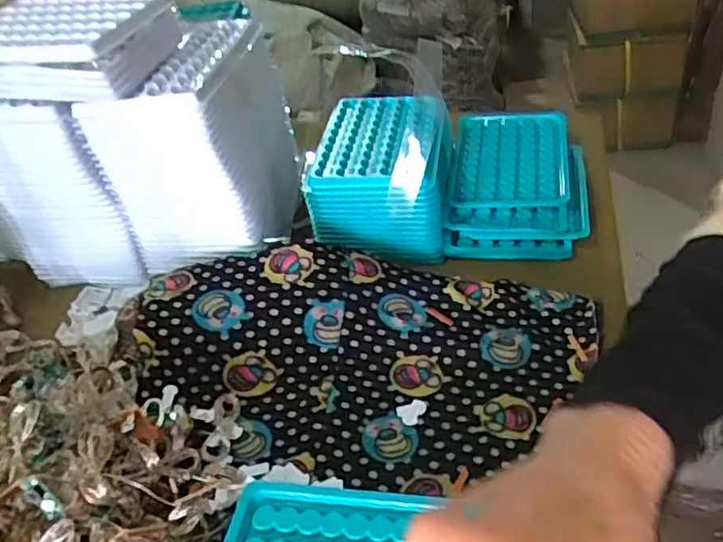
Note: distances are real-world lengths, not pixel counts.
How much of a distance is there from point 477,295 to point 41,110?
306 mm

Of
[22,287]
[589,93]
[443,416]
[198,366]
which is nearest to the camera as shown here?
[443,416]

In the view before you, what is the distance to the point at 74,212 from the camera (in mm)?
462

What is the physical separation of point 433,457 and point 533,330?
110 mm

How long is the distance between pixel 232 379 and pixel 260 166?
0.156 meters

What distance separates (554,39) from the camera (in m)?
2.472

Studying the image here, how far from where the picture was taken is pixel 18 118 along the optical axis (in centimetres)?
41.4

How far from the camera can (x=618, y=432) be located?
234 mm

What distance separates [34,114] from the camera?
0.411 m

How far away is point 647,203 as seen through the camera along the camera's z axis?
1.719 m

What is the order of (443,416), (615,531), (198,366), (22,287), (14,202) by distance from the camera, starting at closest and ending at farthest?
(615,531), (443,416), (198,366), (14,202), (22,287)

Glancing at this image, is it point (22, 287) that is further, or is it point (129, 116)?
point (22, 287)

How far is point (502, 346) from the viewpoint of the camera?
400mm

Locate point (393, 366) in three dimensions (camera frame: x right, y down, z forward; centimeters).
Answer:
(2.1, 6.0, 40.5)

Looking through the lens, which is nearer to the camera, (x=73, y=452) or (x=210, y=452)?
(x=73, y=452)

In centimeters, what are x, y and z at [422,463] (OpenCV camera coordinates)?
(3.4, 10.5, 35.3)

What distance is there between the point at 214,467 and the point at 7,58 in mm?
270

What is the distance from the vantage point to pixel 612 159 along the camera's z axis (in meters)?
1.904

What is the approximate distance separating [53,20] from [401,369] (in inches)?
12.51

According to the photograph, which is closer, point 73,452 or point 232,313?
point 73,452

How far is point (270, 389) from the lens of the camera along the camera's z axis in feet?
1.336

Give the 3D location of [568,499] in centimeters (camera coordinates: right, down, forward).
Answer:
(6.9, 7.6, 21.0)

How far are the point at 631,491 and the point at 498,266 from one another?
0.266 m
